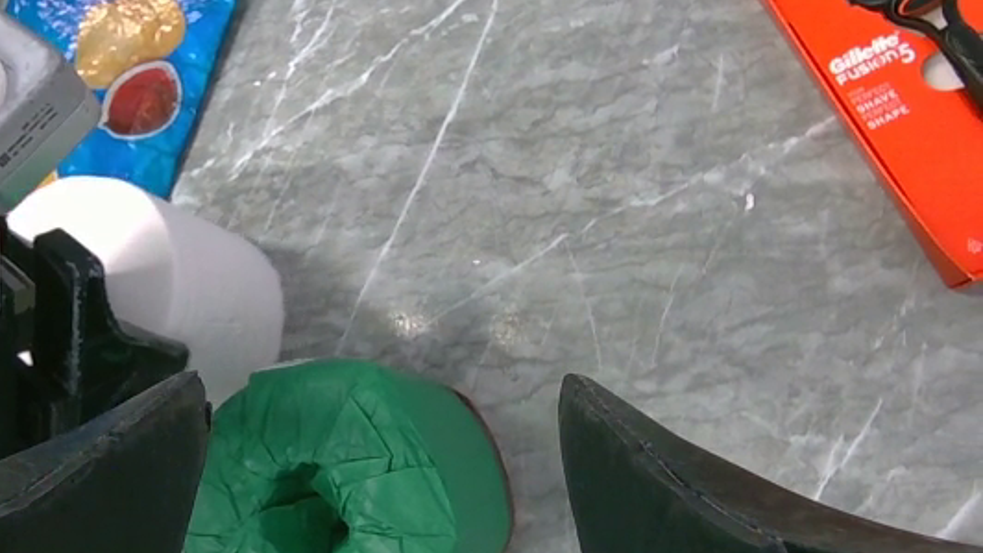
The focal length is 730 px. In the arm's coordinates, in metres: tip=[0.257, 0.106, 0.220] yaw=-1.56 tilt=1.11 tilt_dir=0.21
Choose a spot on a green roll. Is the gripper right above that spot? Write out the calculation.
Green roll: pixel (351, 505)
Going straight down, the gripper lands at: (563, 425)
Gap right in the picture ~ -0.052 m
Gap up in the picture ~ -0.030 m
Picture right, in the arm's axes = (cos(yaw), sin(yaw)) = (cos(-1.56), sin(-1.56)) = (0.011, -1.000)
Picture up, in the arm's axes = (-sin(yaw), cos(yaw)) = (1.000, 0.011)
Move = gap right * picture right + gap up * picture up = -0.052 * (0.011, -1.000) + (-0.030) * (1.000, 0.011) = (-0.031, 0.052) m
Target = tip + move = (0.257, 0.106) + (-0.031, 0.052) = (0.226, 0.158) m
Distance to move = sqrt((-0.031)**2 + 0.052**2) = 0.061 m
Lined up (within 0.02 m)? 0.061 >= 0.02, so no
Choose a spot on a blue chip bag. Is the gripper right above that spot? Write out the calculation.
Blue chip bag: pixel (135, 2)
Going straight down, the gripper lands at: (563, 425)
Gap right in the picture ~ -0.250 m
Gap up in the picture ~ 0.261 m
Picture right, in the arm's axes = (cos(yaw), sin(yaw)) = (cos(-1.56), sin(-1.56)) = (0.011, -1.000)
Picture up, in the arm's axes = (-sin(yaw), cos(yaw)) = (1.000, 0.011)
Move = gap right * picture right + gap up * picture up = -0.250 * (0.011, -1.000) + 0.261 * (1.000, 0.011) = (0.258, 0.253) m
Target = tip + move = (0.257, 0.106) + (0.258, 0.253) = (0.515, 0.359) m
Distance to move = sqrt(0.258**2 + 0.253**2) = 0.361 m
Lined up (within 0.02 m)? 0.361 >= 0.02, so no
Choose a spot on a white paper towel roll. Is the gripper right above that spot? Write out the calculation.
White paper towel roll: pixel (193, 283)
Going straight down, the gripper lands at: (563, 425)
Gap right in the picture ~ -0.138 m
Gap up in the picture ~ 0.057 m
Picture right, in the arm's axes = (cos(yaw), sin(yaw)) = (cos(-1.56), sin(-1.56)) = (0.011, -1.000)
Picture up, in the arm's axes = (-sin(yaw), cos(yaw)) = (1.000, 0.011)
Move = gap right * picture right + gap up * picture up = -0.138 * (0.011, -1.000) + 0.057 * (1.000, 0.011) = (0.055, 0.139) m
Target = tip + move = (0.257, 0.106) + (0.055, 0.139) = (0.312, 0.245) m
Distance to move = sqrt(0.055**2 + 0.139**2) = 0.149 m
Lined up (within 0.02 m)? 0.149 >= 0.02, so no
